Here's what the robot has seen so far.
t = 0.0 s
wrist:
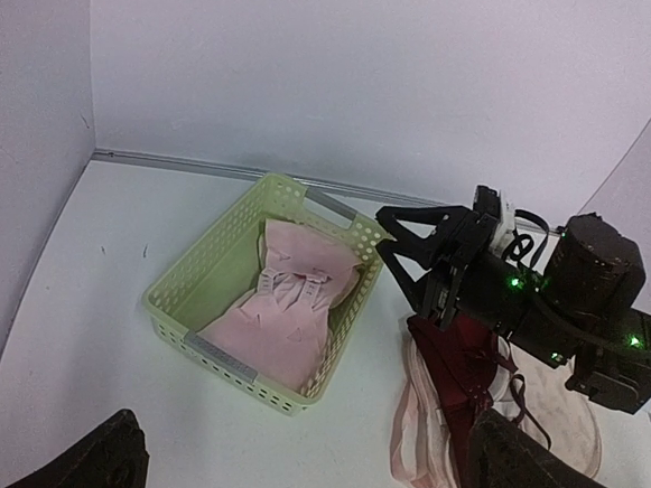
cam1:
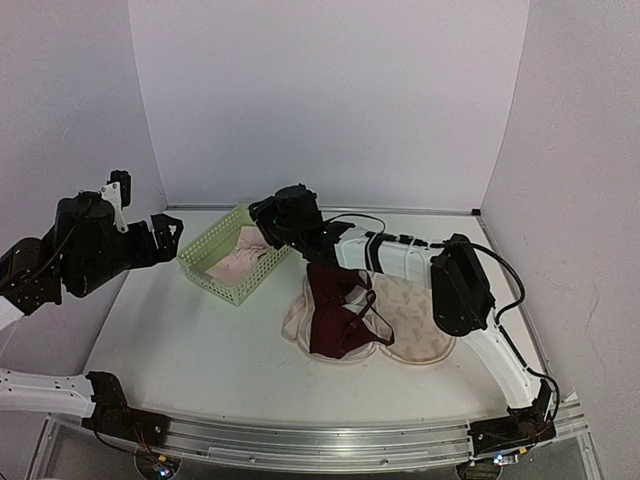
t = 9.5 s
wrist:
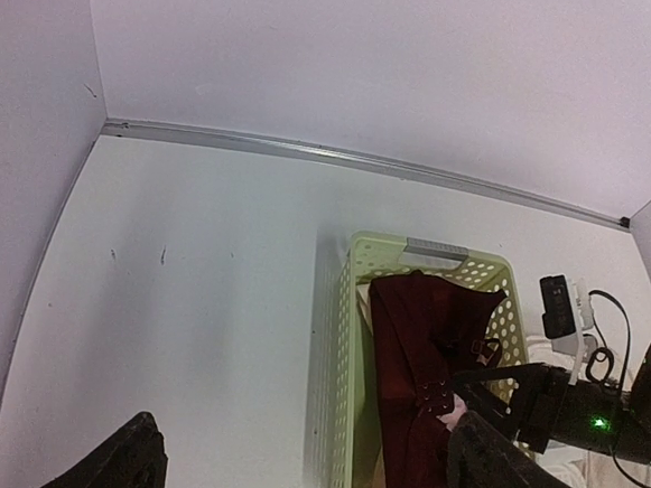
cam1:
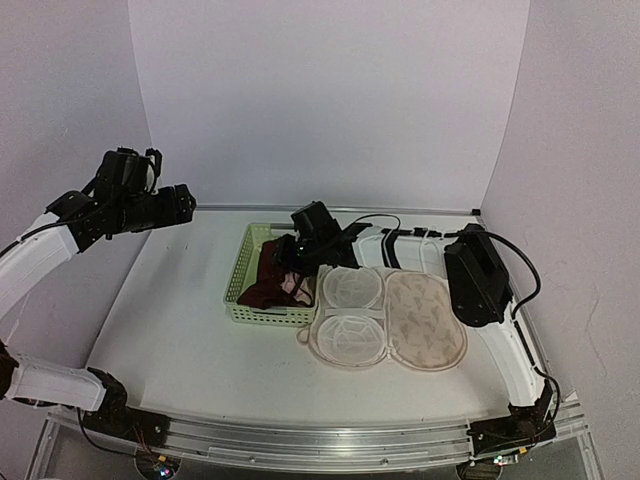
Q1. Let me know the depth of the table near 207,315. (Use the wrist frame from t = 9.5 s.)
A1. 39.7 cm

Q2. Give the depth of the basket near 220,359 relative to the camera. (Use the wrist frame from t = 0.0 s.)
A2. 34.6 cm

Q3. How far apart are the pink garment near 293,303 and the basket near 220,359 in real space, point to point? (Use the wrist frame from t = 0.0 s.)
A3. 13.4 cm

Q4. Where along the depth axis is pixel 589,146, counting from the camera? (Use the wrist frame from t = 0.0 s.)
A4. 72.2 cm

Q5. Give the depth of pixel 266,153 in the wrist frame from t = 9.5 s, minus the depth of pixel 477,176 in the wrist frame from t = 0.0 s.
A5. -22.0 cm

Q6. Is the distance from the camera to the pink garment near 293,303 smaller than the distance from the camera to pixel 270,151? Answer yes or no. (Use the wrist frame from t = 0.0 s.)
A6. yes

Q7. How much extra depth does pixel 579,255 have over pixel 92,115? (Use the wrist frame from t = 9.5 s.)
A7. 13.5 cm

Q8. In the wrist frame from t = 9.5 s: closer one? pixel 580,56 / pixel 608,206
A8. pixel 580,56

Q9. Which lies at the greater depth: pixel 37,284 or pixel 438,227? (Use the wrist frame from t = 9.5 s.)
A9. pixel 438,227

